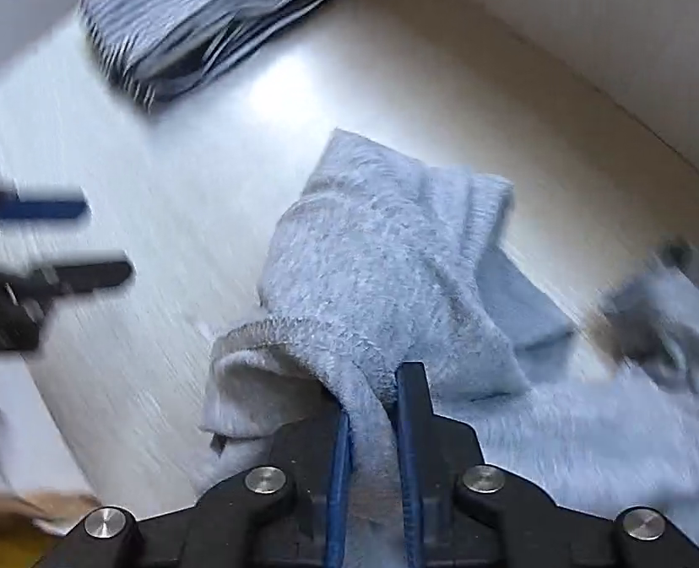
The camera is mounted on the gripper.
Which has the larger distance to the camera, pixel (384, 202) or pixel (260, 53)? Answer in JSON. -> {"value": "pixel (260, 53)"}
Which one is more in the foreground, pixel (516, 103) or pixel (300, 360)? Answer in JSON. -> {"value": "pixel (300, 360)"}
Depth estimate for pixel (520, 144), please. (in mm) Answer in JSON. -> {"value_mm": 285}
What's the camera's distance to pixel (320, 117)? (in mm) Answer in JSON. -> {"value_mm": 311}
